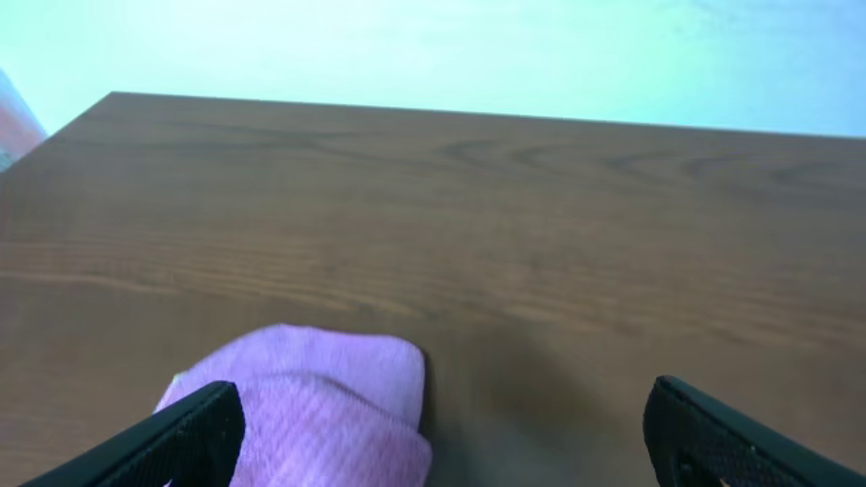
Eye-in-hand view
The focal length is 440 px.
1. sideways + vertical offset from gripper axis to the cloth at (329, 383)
Left by 6.6 cm; down by 12.3 cm
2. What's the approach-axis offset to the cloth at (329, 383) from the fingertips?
About 13.3 cm
